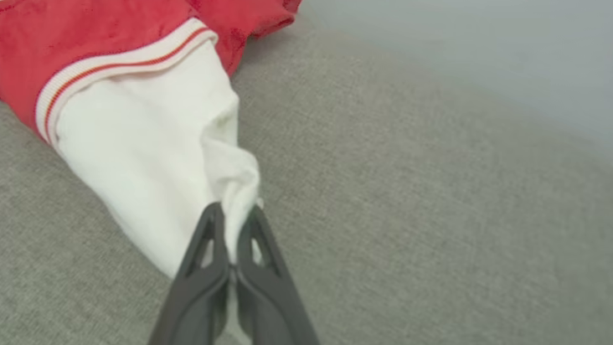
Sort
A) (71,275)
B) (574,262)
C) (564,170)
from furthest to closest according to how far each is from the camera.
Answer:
1. (564,170)
2. (574,262)
3. (71,275)

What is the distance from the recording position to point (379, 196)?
0.212 m

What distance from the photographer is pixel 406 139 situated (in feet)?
0.799

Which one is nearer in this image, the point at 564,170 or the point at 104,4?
the point at 104,4

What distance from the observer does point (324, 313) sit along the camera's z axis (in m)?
0.169

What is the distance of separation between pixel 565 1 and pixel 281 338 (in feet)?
1.382

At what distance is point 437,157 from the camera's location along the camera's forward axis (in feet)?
0.795

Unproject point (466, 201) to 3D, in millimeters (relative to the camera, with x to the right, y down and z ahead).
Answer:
(81, 15, 228)

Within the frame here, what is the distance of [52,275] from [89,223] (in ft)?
0.083

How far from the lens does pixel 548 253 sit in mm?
225

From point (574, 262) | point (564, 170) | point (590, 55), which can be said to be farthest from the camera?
point (590, 55)

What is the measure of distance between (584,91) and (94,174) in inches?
17.68

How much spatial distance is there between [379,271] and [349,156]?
64mm

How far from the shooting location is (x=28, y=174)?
0.162 meters

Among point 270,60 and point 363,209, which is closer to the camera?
point 363,209

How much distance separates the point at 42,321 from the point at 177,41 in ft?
0.411

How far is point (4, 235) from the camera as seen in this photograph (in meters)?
0.146

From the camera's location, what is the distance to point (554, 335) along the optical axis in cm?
19.8

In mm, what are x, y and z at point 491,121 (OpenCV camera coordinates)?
(114, -31, 282)

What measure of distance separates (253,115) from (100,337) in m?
0.131

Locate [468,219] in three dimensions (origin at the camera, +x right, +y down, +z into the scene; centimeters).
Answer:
(8.0, 2.4, 22.1)

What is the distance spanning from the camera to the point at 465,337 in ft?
0.599

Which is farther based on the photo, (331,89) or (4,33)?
(331,89)
